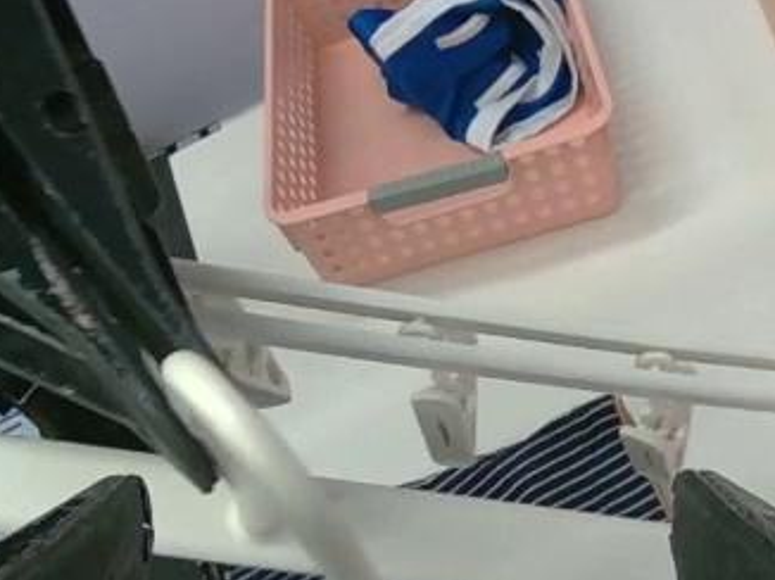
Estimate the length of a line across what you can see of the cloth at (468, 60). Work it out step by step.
True size ≈ 12.3 cm
Edge pixels: (400, 98), (564, 7)
Apparent size = √((564 − 400)² + (98 − 7)²) = 188 px
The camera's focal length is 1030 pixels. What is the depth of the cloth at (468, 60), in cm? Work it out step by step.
Distance from the camera = focal length × true size ÷ apparent size = 1030 × 12.3 ÷ 188 = 67.4 cm
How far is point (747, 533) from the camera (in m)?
0.115
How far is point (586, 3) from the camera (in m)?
0.758
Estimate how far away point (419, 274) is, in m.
0.651
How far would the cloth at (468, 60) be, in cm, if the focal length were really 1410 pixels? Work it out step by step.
Distance from the camera = focal length × true size ÷ apparent size = 1410 × 12.3 ÷ 188 = 92.2 cm
